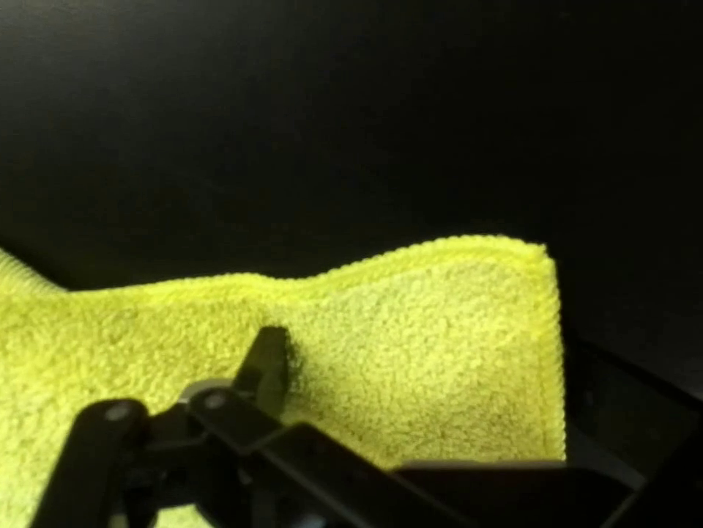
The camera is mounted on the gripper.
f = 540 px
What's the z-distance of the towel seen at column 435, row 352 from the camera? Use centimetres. 14.9 centimeters
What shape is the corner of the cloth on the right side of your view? Roughly a right angle
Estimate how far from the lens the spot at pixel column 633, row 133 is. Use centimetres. 13.9 centimeters
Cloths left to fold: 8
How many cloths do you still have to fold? 8 cloths
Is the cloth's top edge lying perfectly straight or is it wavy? The top edge is wavy.
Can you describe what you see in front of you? A fuzzy yellow cloth with a stitched border lies on a dark surface. My black gripper is at the bottom of the view, over part of the cloth. The area beyond the cloth is mostly dark and empty.
